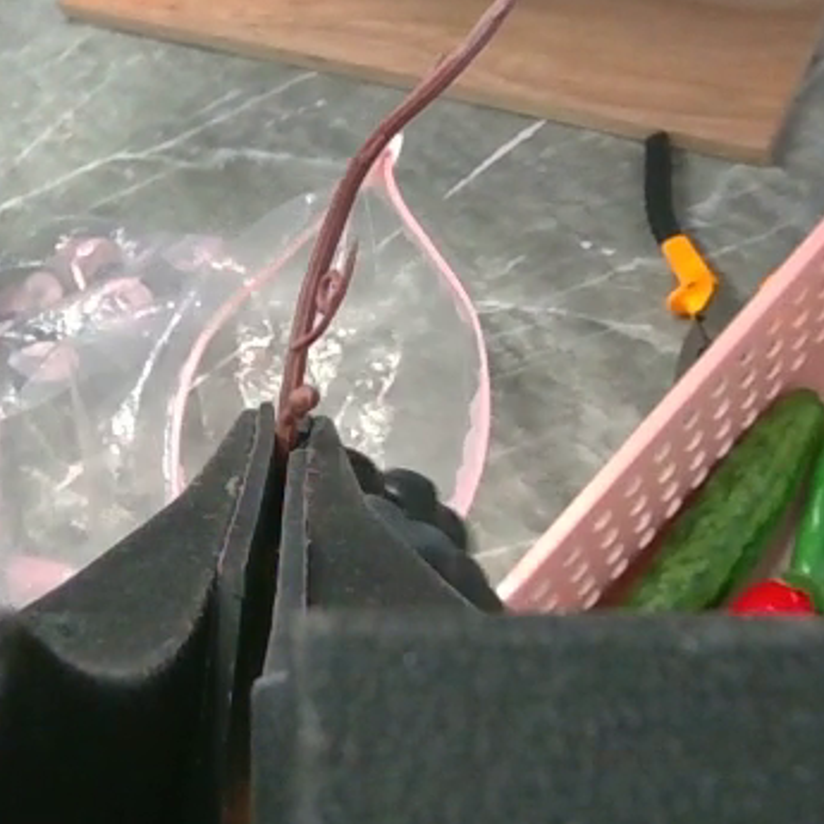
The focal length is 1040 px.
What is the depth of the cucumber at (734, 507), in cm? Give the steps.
Actual size ≈ 2.8 cm
Edges: (702, 486), (774, 534)
Size in pixels = √((774 − 702)² + (534 − 486)²) = 87 px
Distance from the camera = focal length × actual size / size in pixels = 1040 × 2.8 / 87 = 33.5 cm
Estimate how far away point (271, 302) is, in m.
0.50
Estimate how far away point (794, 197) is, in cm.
44.5
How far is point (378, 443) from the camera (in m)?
0.45
